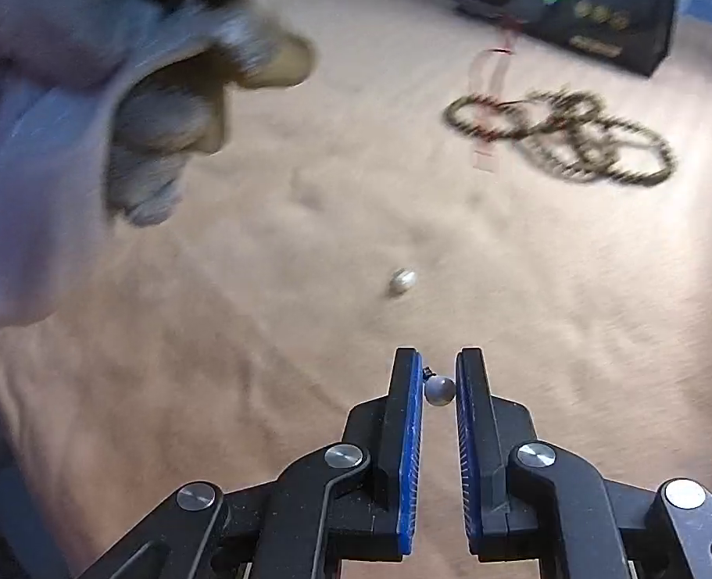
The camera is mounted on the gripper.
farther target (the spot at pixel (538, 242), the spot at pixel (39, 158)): the spot at pixel (538, 242)
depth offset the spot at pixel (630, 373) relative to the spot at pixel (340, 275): -6.6 centimeters
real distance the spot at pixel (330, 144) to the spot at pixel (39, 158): 24.9 centimeters
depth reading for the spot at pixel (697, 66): 34.6 centimeters
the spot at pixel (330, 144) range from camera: 32.9 centimeters
